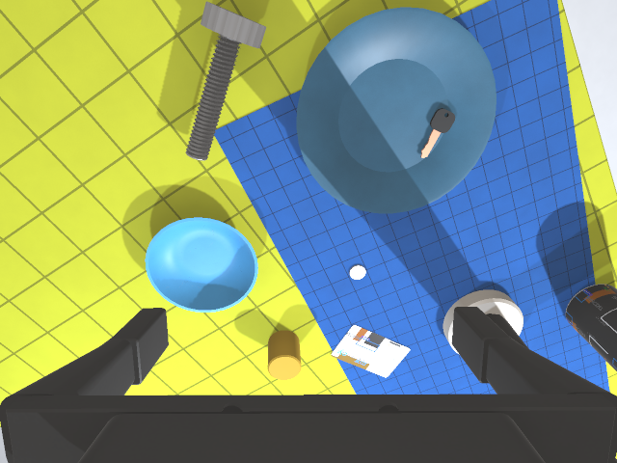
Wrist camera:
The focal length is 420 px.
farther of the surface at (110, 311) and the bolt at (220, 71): surface at (110, 311)
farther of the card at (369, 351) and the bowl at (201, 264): card
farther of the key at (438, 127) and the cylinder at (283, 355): cylinder
